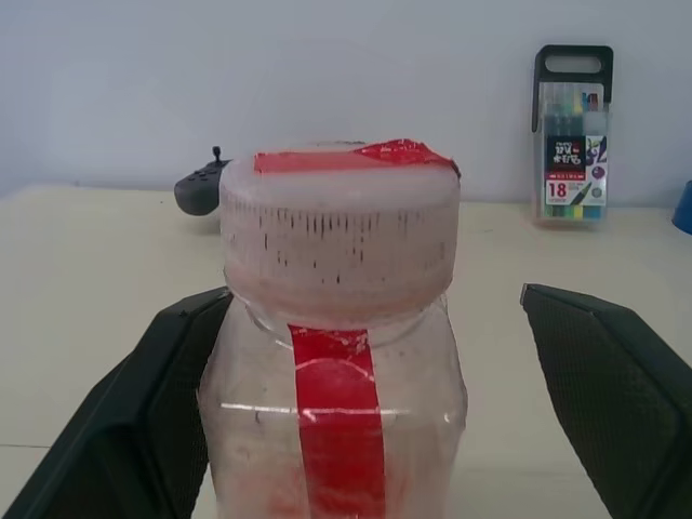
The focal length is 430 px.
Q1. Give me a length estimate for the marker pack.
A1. 0.202 meters

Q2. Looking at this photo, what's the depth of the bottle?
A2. 0.068 meters

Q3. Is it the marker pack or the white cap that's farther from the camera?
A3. the marker pack

